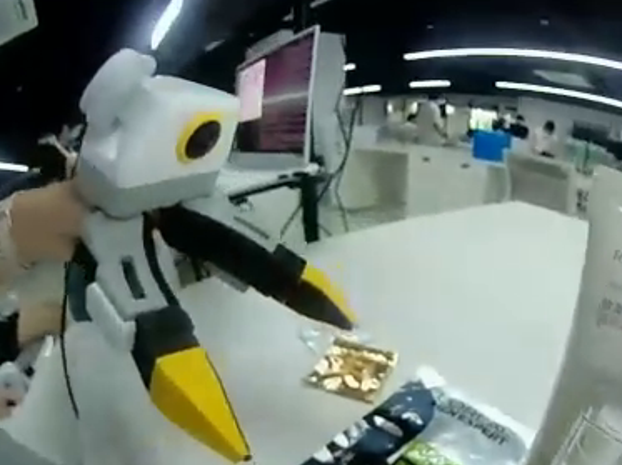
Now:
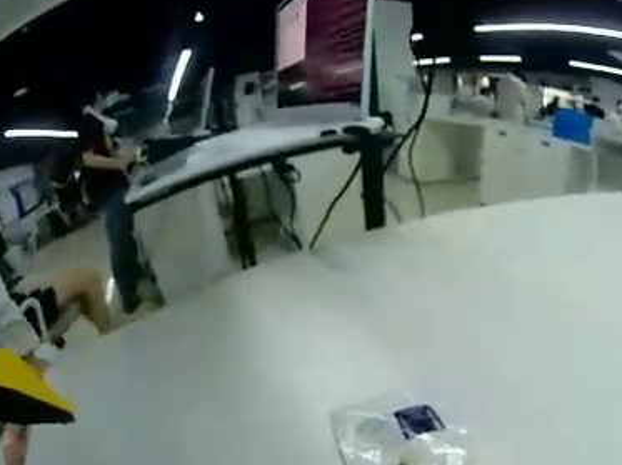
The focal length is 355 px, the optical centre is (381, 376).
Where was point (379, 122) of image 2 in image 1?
[315, 167]
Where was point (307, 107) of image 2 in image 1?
[262, 154]
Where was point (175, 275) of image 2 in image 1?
hidden
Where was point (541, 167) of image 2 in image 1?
[461, 189]
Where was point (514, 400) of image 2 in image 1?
[396, 316]
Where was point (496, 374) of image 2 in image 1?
[386, 306]
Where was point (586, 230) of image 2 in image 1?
[468, 232]
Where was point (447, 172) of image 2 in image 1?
[374, 199]
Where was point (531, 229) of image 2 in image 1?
[424, 235]
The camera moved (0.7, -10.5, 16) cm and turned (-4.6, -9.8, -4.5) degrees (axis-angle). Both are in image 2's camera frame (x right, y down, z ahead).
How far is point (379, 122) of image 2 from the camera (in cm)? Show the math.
Match in image 1: (315, 167)
Lens distortion: too large to triangulate
Depth by eye ≈ 29.7 cm
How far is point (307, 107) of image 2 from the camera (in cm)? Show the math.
Match in image 1: (262, 154)
Lens distortion: too large to triangulate
Depth by eye ≈ 37.1 cm
